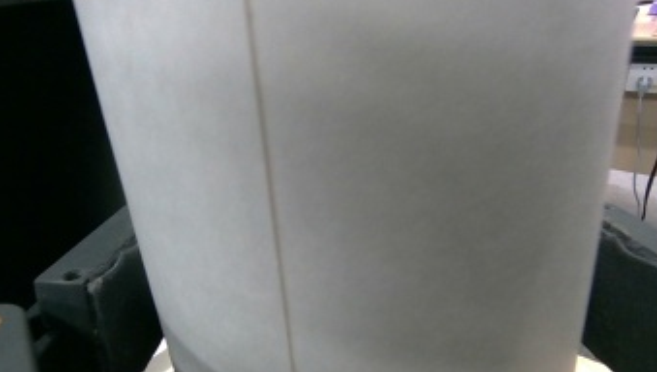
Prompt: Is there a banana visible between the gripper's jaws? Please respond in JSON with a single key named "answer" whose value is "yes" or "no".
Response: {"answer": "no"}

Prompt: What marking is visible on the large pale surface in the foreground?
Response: A thin, near-vertical seam line

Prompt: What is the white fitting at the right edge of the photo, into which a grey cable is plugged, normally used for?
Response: Supplying electrical power

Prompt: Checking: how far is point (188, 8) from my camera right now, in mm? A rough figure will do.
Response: 42

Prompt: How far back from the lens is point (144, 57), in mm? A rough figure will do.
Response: 47

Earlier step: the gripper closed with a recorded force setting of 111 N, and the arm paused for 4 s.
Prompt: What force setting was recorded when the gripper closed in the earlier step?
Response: The recorded force setting was 111 N.

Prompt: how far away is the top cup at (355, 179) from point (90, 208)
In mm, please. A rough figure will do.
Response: 1133

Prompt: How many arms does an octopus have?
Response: An octopus has eight arms.

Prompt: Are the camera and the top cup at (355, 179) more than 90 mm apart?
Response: no

